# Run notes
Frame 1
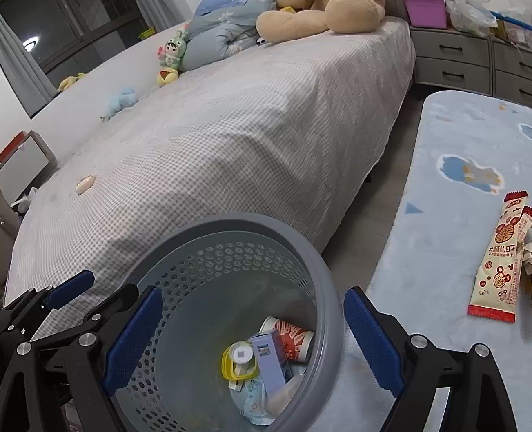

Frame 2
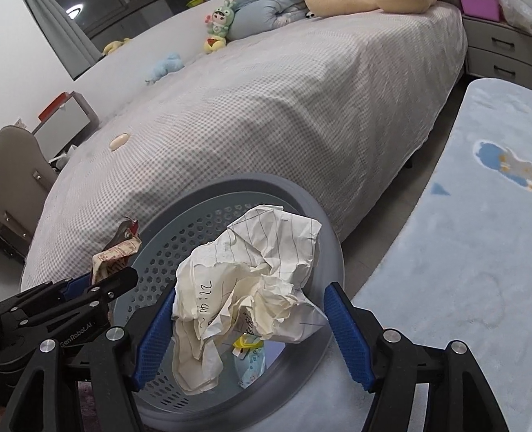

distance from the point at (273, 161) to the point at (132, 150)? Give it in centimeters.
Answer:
Estimated: 23.1 cm.
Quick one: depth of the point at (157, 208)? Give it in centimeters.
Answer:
The depth is 31.0 cm.
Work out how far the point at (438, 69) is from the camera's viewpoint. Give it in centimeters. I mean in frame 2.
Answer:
Roughly 57.7 cm from the viewpoint.
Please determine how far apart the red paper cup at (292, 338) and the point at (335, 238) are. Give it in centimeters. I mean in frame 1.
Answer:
44.5 cm
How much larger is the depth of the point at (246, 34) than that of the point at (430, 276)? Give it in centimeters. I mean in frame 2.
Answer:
106.4 cm.
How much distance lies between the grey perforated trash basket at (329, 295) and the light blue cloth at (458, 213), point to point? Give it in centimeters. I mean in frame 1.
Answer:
Estimated: 15.4 cm.
